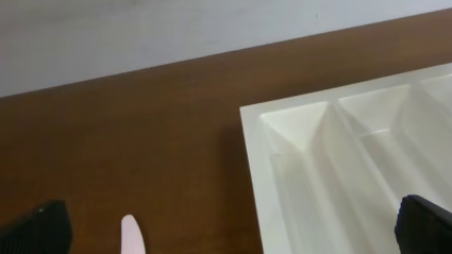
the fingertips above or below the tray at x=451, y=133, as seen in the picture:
below
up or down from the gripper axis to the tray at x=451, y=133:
down
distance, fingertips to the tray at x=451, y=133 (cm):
26
